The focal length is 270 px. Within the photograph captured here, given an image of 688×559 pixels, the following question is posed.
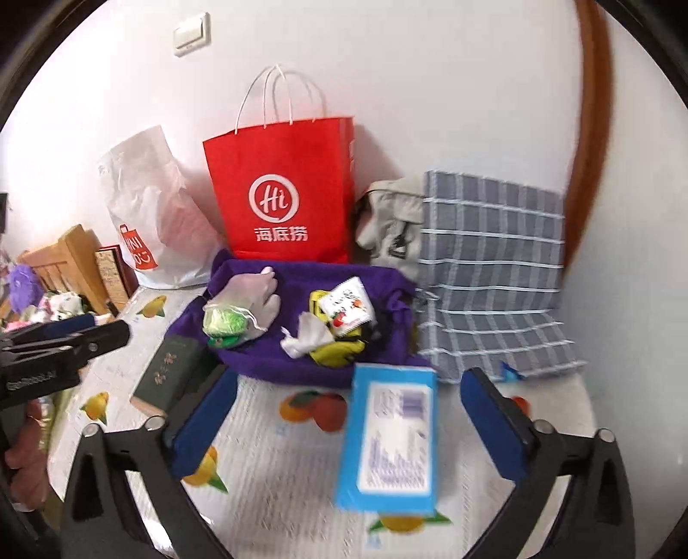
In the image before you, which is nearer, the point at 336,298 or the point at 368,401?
the point at 368,401

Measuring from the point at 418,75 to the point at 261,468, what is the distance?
623mm

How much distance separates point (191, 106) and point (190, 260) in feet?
1.090

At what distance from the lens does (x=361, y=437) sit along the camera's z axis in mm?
222

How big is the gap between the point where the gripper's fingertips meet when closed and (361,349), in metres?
0.198

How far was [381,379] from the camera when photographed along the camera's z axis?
0.871 ft

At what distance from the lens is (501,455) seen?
2.65 inches

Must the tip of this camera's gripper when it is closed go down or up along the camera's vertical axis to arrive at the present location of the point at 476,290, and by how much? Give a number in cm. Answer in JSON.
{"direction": "up", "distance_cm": 3.9}

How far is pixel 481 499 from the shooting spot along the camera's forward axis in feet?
0.648

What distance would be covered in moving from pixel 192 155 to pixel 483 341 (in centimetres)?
65.8

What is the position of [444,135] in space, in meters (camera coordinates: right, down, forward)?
(0.174, -0.288, 0.403)

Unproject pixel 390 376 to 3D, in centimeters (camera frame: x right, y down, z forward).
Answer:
(4.3, 8.9, 26.8)

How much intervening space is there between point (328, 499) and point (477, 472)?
169 mm

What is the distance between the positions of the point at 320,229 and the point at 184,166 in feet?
1.223

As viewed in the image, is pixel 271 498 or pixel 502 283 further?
pixel 502 283

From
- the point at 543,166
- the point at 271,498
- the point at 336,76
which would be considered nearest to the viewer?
the point at 271,498

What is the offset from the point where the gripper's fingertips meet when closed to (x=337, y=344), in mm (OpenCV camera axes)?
(-16, 28, 193)

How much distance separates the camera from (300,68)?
0.338 meters

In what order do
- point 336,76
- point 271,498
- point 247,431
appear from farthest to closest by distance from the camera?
1. point 336,76
2. point 247,431
3. point 271,498

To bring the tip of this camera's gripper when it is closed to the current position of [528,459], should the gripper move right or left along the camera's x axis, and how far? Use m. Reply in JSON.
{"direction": "right", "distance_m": 0.053}

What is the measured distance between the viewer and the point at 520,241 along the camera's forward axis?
34.9 centimetres

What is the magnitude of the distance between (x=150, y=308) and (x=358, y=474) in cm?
49.6

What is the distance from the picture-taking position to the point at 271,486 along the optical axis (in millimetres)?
224

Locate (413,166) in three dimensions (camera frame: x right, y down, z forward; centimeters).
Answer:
(12.2, -23.7, 45.2)

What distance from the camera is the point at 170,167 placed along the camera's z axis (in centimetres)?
33.7

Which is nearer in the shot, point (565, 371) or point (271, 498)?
point (271, 498)

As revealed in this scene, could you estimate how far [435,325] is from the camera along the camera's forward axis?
34.9 cm
